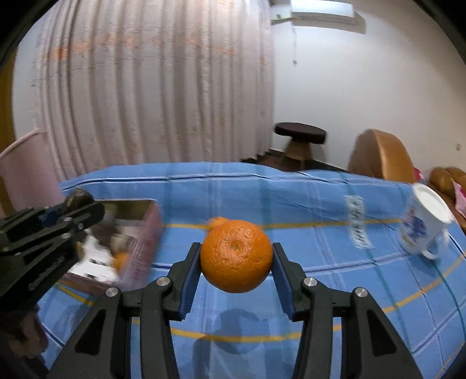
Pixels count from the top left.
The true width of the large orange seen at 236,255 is 4.4 centimetres.
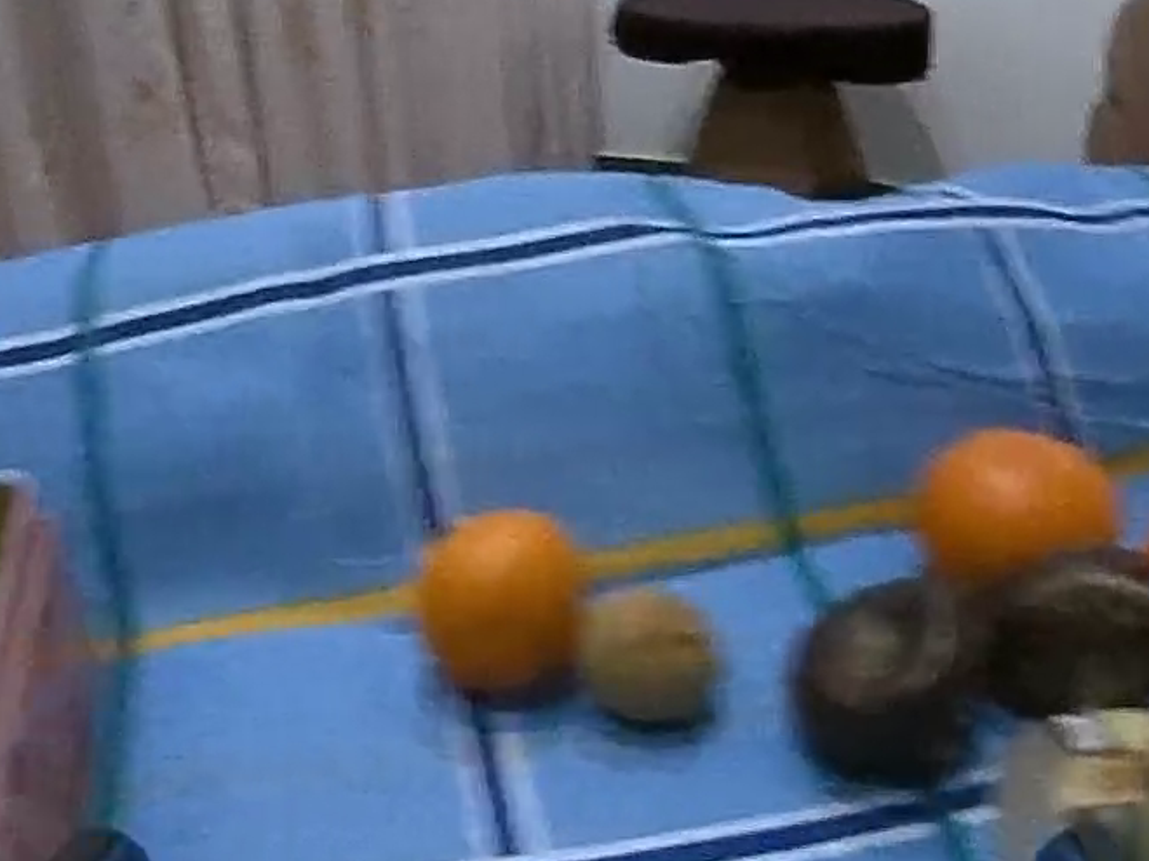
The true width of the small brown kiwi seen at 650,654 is 2.7 centimetres.
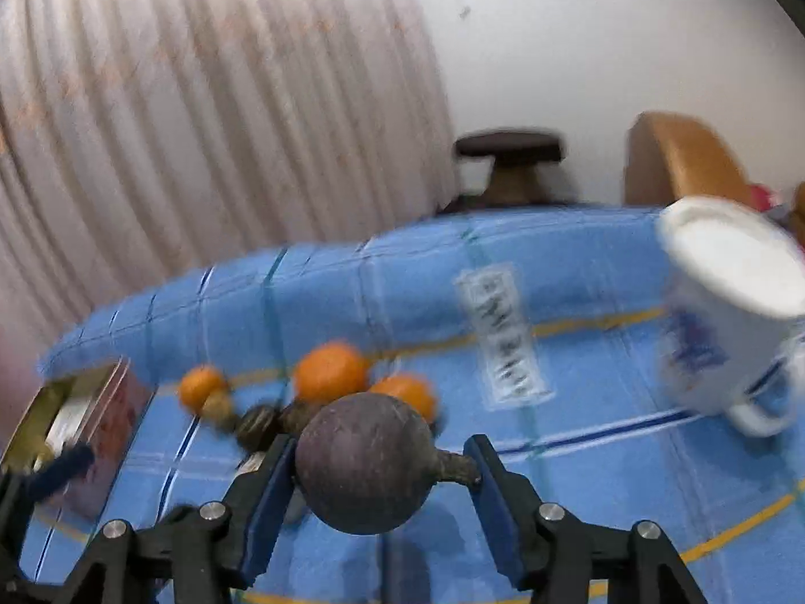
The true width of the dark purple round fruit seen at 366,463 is 4.4 centimetres.
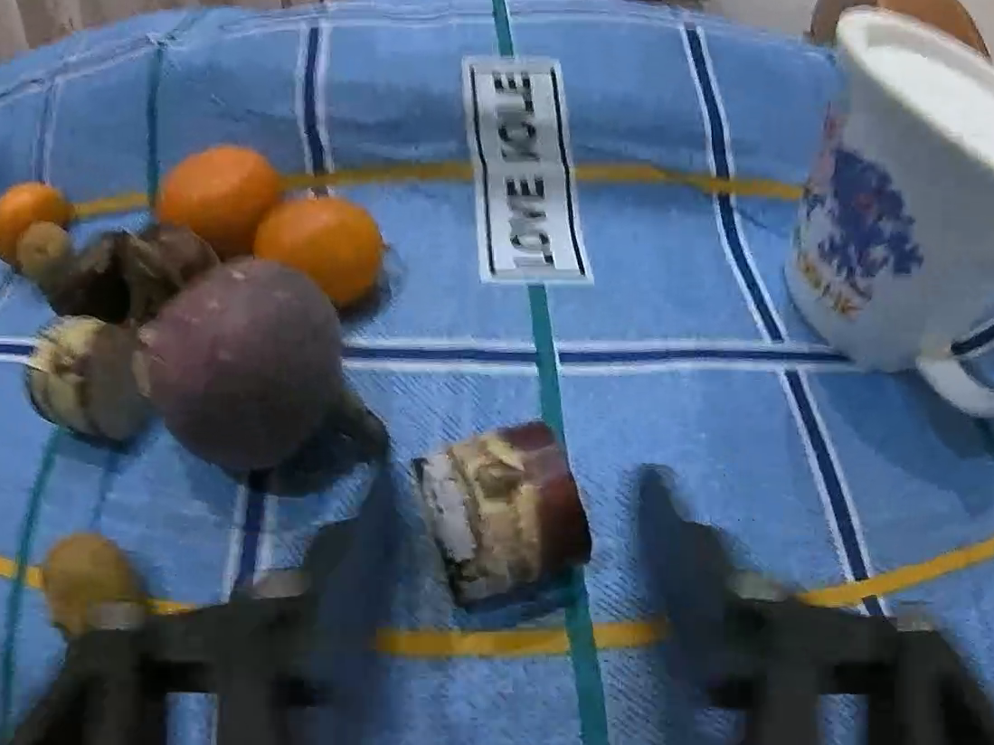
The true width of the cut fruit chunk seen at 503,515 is 2.9 centimetres.
